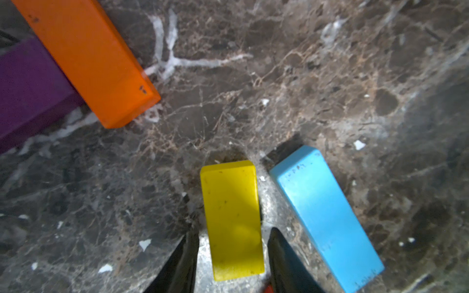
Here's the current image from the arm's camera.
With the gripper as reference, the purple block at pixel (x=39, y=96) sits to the left.
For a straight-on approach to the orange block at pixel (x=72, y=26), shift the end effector 2.9 in left and 3.9 in up.
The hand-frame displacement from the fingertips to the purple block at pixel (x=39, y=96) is 3.6 in left, 2.8 in up and 0.6 in forward.
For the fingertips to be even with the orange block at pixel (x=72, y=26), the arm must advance 1.1 in.
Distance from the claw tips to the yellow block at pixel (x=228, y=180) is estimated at 1.3 in.
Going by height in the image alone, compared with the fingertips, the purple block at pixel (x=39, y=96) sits higher.
